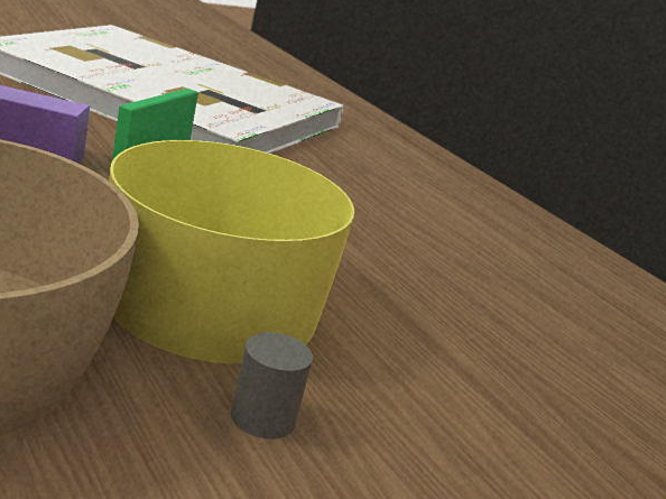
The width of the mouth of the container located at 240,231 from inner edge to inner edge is 9.7 centimeters.
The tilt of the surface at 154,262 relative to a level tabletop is 87 deg.
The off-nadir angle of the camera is 66 deg.
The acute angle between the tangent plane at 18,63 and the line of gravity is 2 deg.
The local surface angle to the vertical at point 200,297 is 4 deg.
